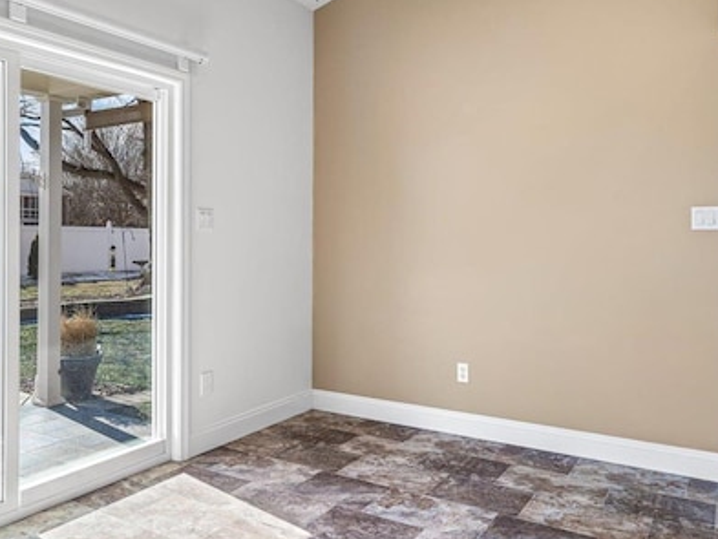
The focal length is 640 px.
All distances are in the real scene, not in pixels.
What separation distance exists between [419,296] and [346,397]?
867 mm

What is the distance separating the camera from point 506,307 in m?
3.74

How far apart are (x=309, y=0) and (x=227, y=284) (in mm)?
1982

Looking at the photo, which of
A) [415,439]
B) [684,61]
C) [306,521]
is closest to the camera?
[306,521]

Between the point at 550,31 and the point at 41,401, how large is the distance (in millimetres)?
3189

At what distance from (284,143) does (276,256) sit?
0.73 m

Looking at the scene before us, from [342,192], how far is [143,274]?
1503mm

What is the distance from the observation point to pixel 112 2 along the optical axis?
9.44 ft

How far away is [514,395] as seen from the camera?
3.73 m

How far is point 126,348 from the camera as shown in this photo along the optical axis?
10.6 ft

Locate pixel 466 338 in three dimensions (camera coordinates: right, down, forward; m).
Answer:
(0.64, 0.41, 3.87)

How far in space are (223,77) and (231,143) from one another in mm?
372

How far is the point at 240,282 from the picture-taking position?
3.77 meters

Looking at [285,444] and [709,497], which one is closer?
[709,497]

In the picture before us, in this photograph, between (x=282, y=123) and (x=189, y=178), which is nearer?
(x=189, y=178)

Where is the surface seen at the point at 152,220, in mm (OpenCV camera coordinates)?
(-1093, -262, 3335)

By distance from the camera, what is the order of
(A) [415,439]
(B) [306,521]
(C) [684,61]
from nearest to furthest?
(B) [306,521]
(C) [684,61]
(A) [415,439]

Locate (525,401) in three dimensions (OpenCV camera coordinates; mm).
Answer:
(933, 738, 3699)

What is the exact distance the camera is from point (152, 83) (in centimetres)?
324

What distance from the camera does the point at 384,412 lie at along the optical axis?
4159 millimetres

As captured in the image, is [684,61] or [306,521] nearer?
[306,521]

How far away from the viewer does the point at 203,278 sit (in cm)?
351

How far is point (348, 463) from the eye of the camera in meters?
3.41
